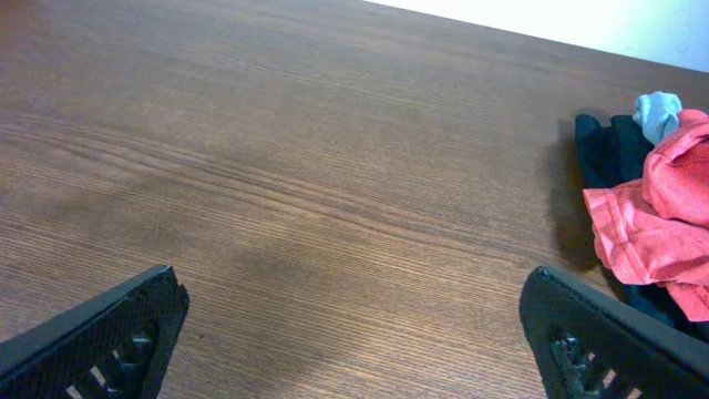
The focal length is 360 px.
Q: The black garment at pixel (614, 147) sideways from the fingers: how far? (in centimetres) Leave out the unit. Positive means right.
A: 24.2
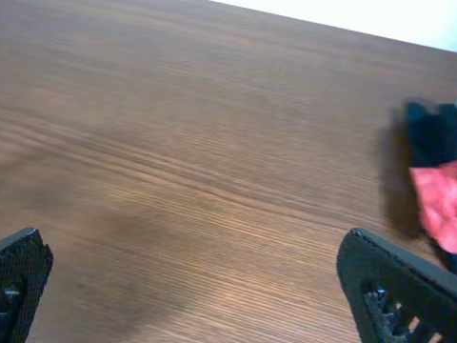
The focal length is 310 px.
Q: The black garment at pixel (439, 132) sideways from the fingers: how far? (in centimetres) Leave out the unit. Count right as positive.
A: 25.9
